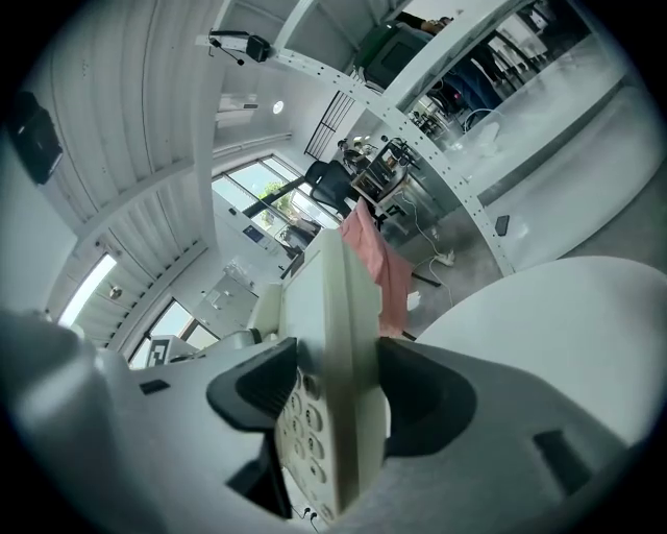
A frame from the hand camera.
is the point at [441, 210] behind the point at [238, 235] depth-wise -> Nope.
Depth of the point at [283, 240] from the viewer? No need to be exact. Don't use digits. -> Four hundred eight centimetres.
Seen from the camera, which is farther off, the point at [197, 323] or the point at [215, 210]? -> The point at [215, 210].
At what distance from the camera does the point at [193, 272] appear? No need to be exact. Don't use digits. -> Two hundred forty-eight centimetres.
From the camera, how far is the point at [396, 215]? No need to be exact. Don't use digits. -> One hundred eighty-four centimetres.
